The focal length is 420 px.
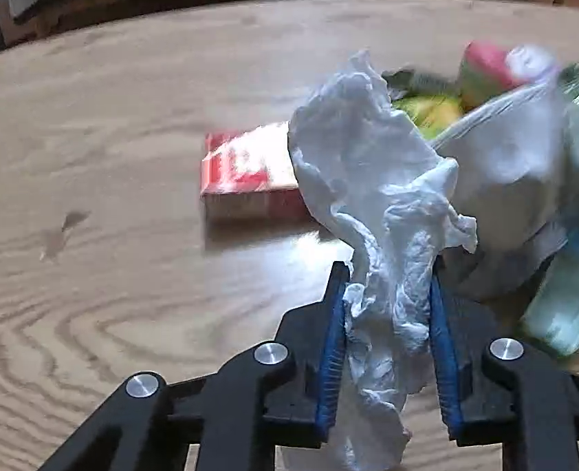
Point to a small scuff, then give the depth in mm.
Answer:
(62,231), 249 mm

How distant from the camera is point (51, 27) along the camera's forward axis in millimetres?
858

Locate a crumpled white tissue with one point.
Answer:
(381, 189)

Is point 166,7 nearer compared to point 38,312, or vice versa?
point 38,312

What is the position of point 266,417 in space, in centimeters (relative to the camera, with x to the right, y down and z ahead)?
(-0.5, 3.3, 7.2)

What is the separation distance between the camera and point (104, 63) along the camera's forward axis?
361 mm

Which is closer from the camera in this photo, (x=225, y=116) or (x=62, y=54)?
(x=225, y=116)

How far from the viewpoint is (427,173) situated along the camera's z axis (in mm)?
110

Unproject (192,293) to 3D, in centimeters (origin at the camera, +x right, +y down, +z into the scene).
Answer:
(-5.2, 3.2, 22.3)

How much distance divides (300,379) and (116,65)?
373 millimetres

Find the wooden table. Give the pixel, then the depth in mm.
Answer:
[38,148], 296 mm

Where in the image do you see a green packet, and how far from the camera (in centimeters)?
(571,299), 17.7 centimeters

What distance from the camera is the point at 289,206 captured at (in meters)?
0.236

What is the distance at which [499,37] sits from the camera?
0.369 m

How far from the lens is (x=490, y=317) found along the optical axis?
87 mm

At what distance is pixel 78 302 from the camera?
0.725 feet

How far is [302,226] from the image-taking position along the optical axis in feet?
0.804

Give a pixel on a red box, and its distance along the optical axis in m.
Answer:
(244,175), 0.231 m

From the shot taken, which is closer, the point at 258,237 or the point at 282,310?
the point at 282,310

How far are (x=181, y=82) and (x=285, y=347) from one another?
304mm

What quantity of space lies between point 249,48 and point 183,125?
0.114 m

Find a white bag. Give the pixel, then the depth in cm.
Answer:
(509, 169), 13.6 cm
